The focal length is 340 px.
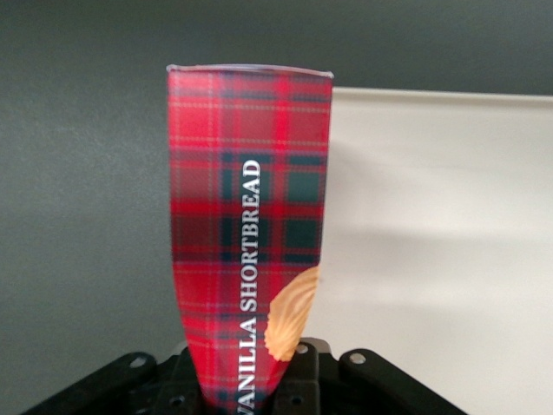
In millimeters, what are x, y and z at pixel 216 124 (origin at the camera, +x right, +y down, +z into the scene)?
(-13, -18, 75)

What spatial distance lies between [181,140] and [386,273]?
19.5cm

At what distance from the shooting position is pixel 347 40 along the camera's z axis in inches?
9.05

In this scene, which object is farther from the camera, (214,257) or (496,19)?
(496,19)

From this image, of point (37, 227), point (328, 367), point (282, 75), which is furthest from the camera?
point (37, 227)

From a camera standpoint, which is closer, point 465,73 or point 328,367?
point 328,367

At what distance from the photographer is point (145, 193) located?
0.745 feet

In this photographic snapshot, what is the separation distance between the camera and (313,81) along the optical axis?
7.5 cm

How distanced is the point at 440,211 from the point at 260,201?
194 millimetres

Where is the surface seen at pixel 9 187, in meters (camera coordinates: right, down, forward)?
(-0.177, -0.013, 0.223)

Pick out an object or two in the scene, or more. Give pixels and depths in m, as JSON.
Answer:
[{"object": "flat dark-red plaid cookie box", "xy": [248, 234], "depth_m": 0.080}]

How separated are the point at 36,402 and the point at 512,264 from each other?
344mm

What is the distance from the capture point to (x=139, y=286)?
9.00 inches

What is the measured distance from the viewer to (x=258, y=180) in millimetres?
78

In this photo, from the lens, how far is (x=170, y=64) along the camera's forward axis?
0.225 m

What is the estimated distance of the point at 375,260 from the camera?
232 mm

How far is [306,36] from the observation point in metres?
0.228
